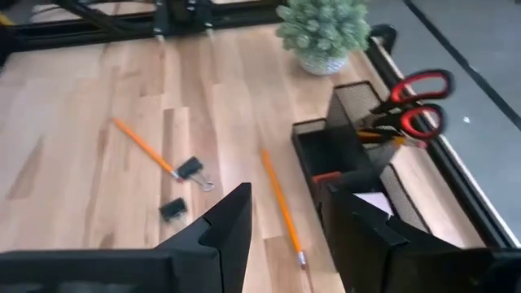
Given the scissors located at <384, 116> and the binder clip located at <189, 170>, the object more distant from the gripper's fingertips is the binder clip.
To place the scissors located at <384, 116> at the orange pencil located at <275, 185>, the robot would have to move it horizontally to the left in the image.
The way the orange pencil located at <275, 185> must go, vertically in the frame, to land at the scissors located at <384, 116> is up.
